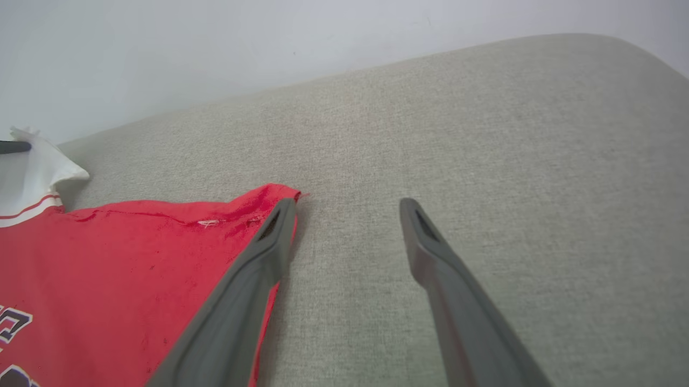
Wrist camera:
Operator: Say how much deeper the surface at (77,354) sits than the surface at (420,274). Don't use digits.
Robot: eight centimetres
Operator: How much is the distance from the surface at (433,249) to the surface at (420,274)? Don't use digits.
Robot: one centimetre
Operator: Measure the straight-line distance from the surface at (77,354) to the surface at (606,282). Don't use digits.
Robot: thirty-two centimetres
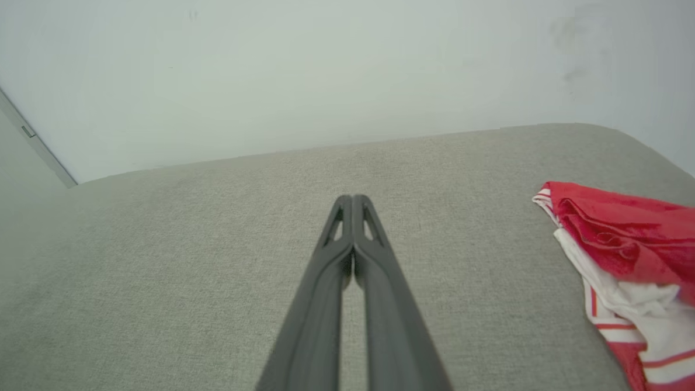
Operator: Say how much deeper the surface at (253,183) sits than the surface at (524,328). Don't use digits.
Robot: twenty-three centimetres
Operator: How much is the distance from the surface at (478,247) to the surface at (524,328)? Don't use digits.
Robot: eight centimetres
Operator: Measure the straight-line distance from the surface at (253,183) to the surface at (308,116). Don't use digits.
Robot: twenty-nine centimetres
